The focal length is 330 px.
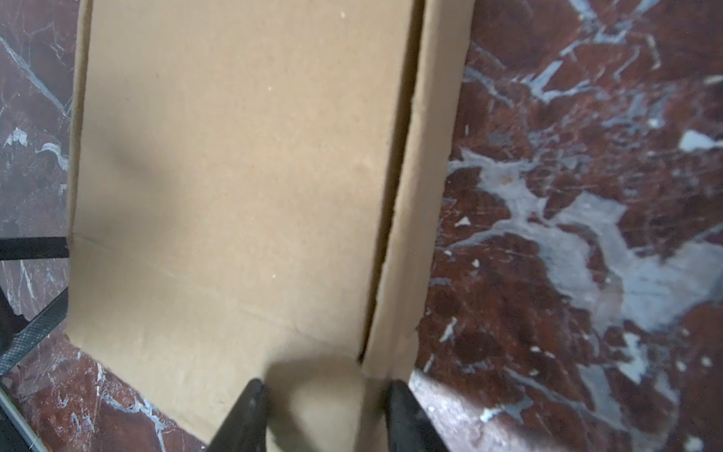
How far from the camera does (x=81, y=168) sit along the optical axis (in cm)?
13.0

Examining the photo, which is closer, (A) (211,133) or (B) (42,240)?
(A) (211,133)

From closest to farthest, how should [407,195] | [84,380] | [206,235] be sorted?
[407,195]
[206,235]
[84,380]

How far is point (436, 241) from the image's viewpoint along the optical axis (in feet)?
0.411

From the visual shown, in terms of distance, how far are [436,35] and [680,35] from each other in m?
0.072

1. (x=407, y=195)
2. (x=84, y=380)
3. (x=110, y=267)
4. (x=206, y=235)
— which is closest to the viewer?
(x=407, y=195)

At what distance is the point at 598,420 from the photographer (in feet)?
0.364

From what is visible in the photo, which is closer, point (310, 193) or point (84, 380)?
point (310, 193)

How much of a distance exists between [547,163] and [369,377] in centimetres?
8.2

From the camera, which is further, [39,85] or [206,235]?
[39,85]

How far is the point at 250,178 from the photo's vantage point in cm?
9.4

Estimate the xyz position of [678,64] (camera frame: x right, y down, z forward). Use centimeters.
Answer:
(8.5, -4.1, 9.9)

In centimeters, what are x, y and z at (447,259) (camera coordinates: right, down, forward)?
(3.0, 1.1, 12.4)

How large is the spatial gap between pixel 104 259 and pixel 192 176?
62mm

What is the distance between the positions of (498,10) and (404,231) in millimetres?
84

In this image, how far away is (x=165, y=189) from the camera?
0.356 feet

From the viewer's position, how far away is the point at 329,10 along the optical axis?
8.2 centimetres

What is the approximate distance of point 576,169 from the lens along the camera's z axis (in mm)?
109

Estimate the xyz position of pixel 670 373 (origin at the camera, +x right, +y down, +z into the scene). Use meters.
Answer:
(0.083, 0.037, 0.104)

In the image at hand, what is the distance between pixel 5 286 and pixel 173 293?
0.335m

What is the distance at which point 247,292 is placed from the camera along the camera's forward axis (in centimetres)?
9.6

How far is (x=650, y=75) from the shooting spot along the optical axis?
101mm

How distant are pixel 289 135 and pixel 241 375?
68 millimetres
